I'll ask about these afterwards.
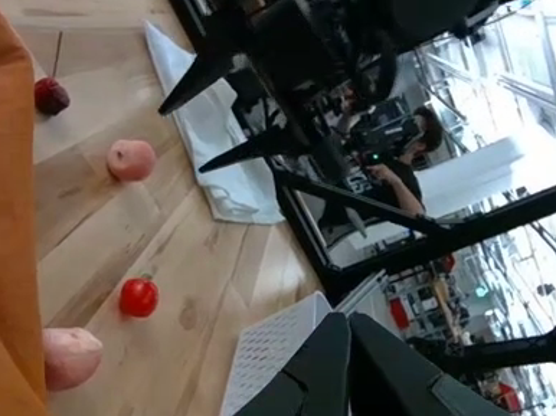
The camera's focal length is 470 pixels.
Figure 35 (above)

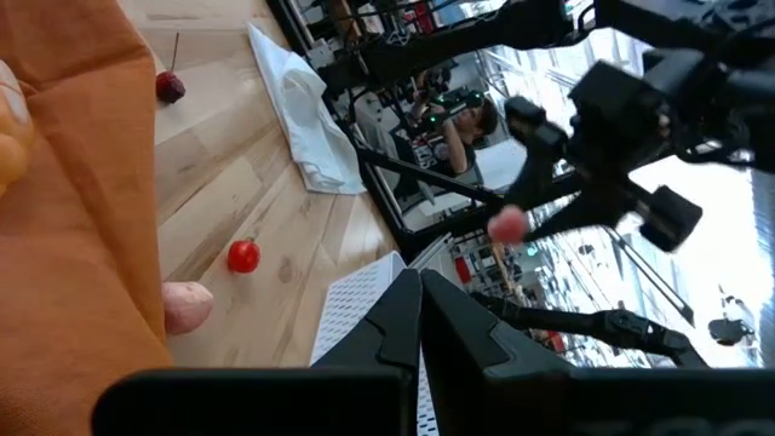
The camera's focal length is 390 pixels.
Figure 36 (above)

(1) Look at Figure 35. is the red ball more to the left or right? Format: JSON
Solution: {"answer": "left"}
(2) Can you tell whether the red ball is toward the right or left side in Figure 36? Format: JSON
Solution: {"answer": "left"}
